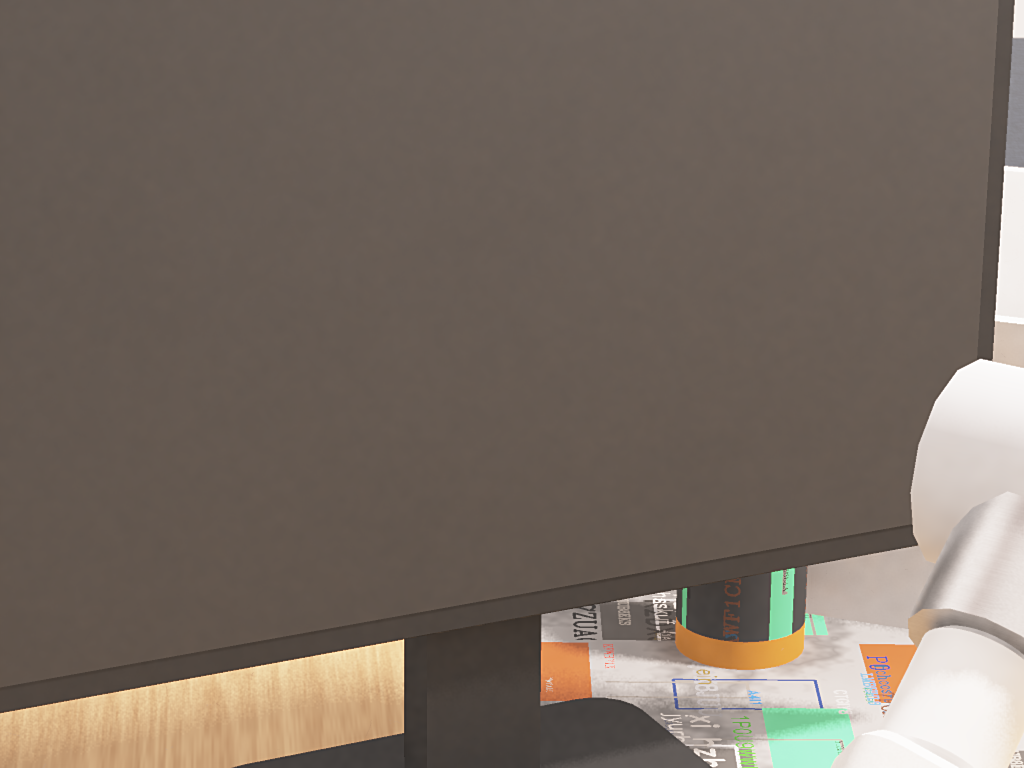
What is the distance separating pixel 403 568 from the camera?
1268 millimetres

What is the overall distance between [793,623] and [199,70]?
487 millimetres

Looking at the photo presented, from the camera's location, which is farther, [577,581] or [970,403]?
[577,581]

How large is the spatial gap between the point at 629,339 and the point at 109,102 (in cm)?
26.0

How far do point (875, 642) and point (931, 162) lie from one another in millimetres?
304

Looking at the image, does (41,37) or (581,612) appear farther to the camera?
(581,612)

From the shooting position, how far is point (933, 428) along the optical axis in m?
1.010

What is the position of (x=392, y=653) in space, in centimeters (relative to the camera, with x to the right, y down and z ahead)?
(-6.0, 13.5, 151.1)

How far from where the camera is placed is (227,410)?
3.970ft

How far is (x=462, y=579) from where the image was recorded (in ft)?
4.207

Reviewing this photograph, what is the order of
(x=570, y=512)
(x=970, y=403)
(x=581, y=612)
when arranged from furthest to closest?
(x=581, y=612) > (x=570, y=512) > (x=970, y=403)

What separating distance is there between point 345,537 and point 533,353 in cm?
11.0

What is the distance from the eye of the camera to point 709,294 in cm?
129.5

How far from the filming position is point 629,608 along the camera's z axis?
1565mm

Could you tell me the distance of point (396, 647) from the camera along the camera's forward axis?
1.518 metres

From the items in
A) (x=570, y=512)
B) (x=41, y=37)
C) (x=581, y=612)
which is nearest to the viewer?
(x=41, y=37)

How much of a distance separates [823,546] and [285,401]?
28.1 centimetres

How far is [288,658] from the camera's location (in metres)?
1.257

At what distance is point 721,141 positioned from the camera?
4.181 feet

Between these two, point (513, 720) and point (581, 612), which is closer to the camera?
point (513, 720)

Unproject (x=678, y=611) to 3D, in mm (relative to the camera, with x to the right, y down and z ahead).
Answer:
(84, 114, 1510)

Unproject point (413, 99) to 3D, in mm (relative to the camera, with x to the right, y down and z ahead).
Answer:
(-39, -114, 1205)

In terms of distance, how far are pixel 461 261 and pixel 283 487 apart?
0.387 feet
